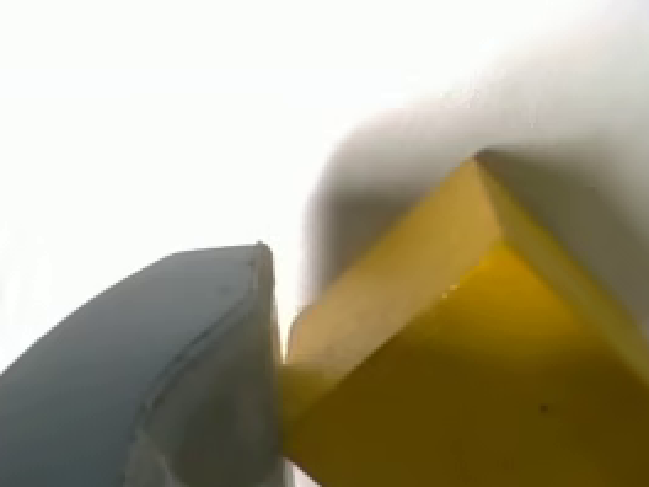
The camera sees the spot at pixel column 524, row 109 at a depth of 151 millimetres.
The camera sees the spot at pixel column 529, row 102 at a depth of 150 millimetres.
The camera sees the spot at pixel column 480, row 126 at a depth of 154 millimetres.
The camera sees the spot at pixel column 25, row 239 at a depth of 183 millimetres.
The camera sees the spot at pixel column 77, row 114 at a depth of 171 millimetres.
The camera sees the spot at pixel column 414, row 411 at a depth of 115 millimetres.
